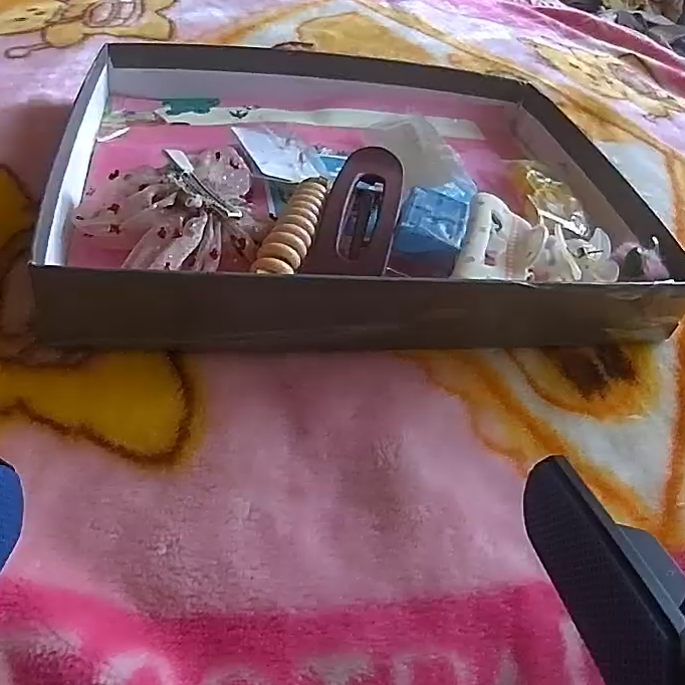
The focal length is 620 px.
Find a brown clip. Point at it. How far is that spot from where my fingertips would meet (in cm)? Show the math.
Where the fingertips would meet: at (267, 459), depth ≈ 13.1 cm
Brown clip: at (351, 243), depth ≈ 26.2 cm
Ahead = object depth − fingertip depth = 26.2 − 13.1 = 13.1 cm
Right of the fingertips ≈ 3.5 cm
Down from the fingertips ≈ -5.8 cm
Straight-line distance = √(ahead² + right² + down²) = √(13.1² + 3.5² + (-5.8)²) = 14.7 cm
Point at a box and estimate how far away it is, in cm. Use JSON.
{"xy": [200, 89], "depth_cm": 38.8}
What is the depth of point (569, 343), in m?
0.26
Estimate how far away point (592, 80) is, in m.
0.57
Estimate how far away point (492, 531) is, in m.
0.20
